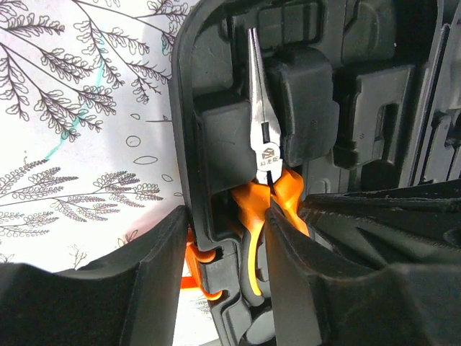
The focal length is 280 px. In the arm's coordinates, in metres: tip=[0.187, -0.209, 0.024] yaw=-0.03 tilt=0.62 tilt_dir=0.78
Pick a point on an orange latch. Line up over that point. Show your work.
Orange latch: pixel (196, 257)
Spot straight below the gripper: (225, 211)
Gap right in the picture ≈ -0.022 m
Gap up in the picture ≈ -0.015 m
Picture right, in the arm's axes = (cos(yaw), sin(yaw)) = (cos(-0.03), sin(-0.03)) = (1.000, -0.030)
Picture up, in the arm's axes = (-sin(yaw), cos(yaw)) = (0.030, 1.000)
Move = gap right × picture right + gap up × picture up = -0.022 × (1.000, -0.030) + (-0.015) × (0.030, 1.000) = (-0.022, -0.014) m
Goal = tip + move = (0.187, -0.209) + (-0.022, -0.014) = (0.165, -0.223) m
Distance to move = √((-0.022)² + (-0.014)²) = 0.026 m
Lined up already (within 0.02 m)? 0.026 ≥ 0.02, so no
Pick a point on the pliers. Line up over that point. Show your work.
Pliers: pixel (277, 183)
Spot straight below the gripper: (225, 211)
Gap right in the picture ≈ 0.028 m
Gap up in the picture ≈ 0.014 m
Picture right, in the arm's axes = (cos(yaw), sin(yaw)) = (cos(-0.03), sin(-0.03)) = (1.000, -0.030)
Picture up, in the arm's axes = (-sin(yaw), cos(yaw)) = (0.030, 1.000)
Move = gap right × picture right + gap up × picture up = 0.028 × (1.000, -0.030) + 0.014 × (0.030, 1.000) = (0.028, 0.013) m
Goal = tip + move = (0.187, -0.209) + (0.028, 0.013) = (0.215, -0.196) m
Distance to move = √(0.028² + 0.013²) = 0.031 m
Lined up already (within 0.02 m)? 0.031 ≥ 0.02, so no
